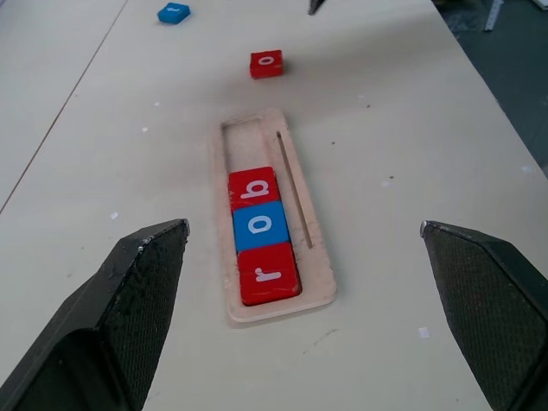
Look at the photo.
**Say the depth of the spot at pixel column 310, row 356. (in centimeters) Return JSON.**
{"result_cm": 15.6}

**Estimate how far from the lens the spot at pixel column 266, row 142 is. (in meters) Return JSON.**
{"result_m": 0.243}

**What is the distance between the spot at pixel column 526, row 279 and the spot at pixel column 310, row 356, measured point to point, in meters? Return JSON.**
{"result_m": 0.113}

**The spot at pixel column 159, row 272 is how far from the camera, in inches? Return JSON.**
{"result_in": 3.1}

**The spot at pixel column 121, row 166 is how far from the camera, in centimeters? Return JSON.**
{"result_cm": 25.2}

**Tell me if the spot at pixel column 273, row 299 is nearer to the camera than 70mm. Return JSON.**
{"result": false}

